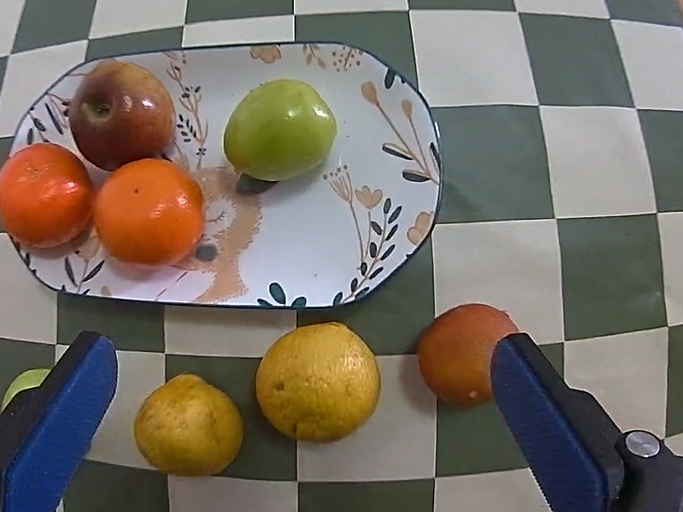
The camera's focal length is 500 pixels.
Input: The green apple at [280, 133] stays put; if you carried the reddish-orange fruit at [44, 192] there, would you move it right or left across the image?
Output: right
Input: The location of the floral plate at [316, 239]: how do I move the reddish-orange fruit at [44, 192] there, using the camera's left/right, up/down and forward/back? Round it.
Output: right: 15 centimetres / down: 3 centimetres / forward: 2 centimetres
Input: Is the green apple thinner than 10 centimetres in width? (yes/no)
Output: yes
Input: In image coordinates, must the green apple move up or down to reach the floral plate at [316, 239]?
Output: down
